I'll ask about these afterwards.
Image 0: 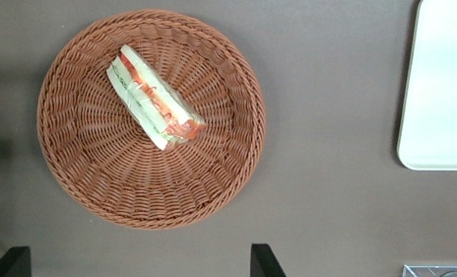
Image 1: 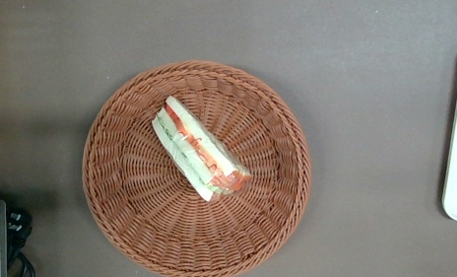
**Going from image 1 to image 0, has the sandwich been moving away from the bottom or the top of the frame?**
the bottom

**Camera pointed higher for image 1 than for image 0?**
yes

